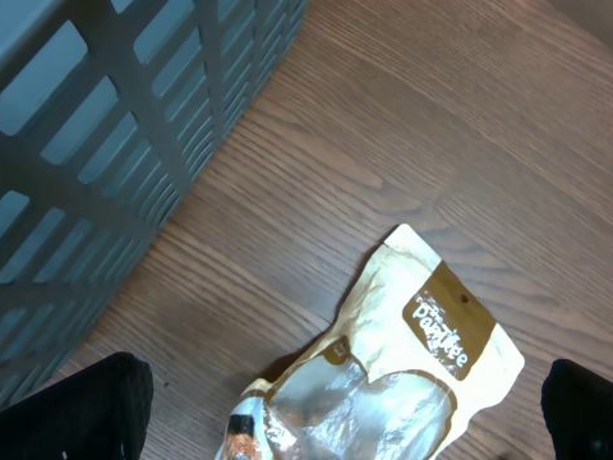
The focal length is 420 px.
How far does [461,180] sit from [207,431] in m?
0.279

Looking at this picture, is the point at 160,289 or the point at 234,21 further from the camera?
the point at 160,289

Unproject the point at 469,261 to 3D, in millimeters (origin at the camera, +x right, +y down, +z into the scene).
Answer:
(137, 26, 337)

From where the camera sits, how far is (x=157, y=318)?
0.308 m

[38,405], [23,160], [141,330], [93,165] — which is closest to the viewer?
[38,405]

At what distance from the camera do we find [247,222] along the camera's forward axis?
325mm

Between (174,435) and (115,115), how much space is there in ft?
0.812

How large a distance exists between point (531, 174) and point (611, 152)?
0.299 feet

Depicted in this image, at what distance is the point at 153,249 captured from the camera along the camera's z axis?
1.031 feet

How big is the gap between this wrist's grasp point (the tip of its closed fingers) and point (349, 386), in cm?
19.8

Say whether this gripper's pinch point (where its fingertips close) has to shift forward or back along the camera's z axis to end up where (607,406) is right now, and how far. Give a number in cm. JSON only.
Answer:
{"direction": "back", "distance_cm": 2.6}

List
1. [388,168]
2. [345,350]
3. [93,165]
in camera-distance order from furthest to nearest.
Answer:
[388,168]
[345,350]
[93,165]

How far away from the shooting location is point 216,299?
314 millimetres

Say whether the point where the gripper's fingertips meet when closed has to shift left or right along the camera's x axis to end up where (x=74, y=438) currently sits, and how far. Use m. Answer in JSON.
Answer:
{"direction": "left", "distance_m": 0.049}

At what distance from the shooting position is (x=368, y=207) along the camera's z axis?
33.6 cm

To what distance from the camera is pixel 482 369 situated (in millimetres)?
301

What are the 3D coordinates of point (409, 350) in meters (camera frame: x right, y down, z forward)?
(0.073, 0.086, 0.289)

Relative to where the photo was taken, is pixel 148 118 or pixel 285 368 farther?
pixel 285 368

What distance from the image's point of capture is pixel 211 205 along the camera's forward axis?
324mm

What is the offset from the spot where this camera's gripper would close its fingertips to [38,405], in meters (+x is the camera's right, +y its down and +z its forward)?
(-0.052, -0.005, -0.023)

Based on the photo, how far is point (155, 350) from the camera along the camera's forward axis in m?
0.304

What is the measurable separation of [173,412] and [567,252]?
34.6cm

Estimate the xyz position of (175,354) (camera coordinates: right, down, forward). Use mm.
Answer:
(-93, 89, 305)

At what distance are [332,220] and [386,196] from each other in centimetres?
5.0

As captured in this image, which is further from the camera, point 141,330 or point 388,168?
point 388,168

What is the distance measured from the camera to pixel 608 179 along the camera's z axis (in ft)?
1.192

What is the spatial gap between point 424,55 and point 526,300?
233 mm
